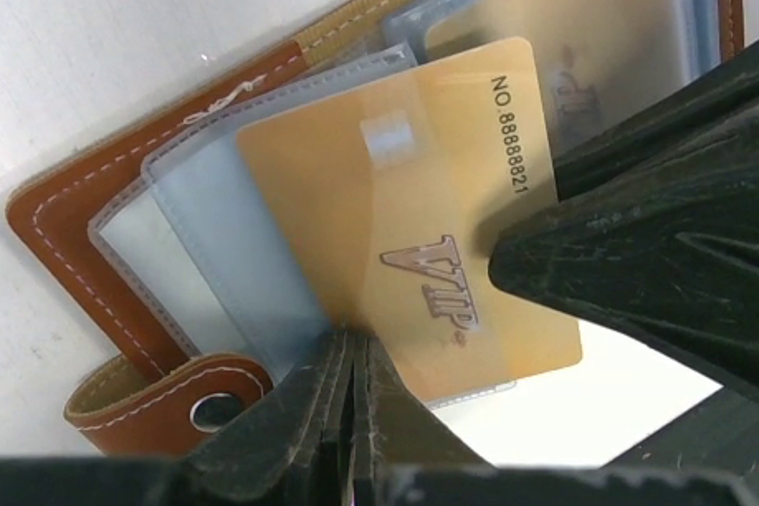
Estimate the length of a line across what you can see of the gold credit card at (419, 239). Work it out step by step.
True size: about 5.2 cm
Edges: (305, 276), (554, 196)
Apparent size = sqrt((554 - 305)^2 + (276 - 196)^2) = 262 px
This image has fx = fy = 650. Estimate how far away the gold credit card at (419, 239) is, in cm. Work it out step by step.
Distance from the camera = focal length * true size / apparent size = 650 * 5.2 / 262 = 12.9 cm
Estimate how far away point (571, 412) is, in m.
0.210
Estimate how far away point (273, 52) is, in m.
0.114
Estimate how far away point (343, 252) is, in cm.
13.2
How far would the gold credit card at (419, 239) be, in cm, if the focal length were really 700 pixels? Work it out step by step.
Distance from the camera = focal length * true size / apparent size = 700 * 5.2 / 262 = 13.9 cm
